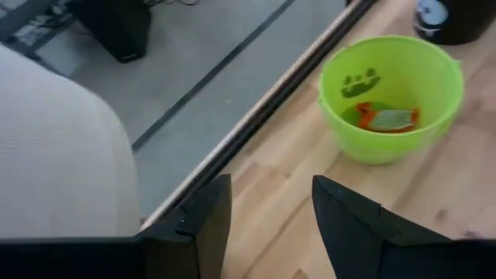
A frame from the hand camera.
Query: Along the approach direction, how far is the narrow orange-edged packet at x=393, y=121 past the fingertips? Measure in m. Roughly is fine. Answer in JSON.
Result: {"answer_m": 0.24}
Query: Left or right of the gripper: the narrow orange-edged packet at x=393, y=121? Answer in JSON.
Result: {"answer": "right"}
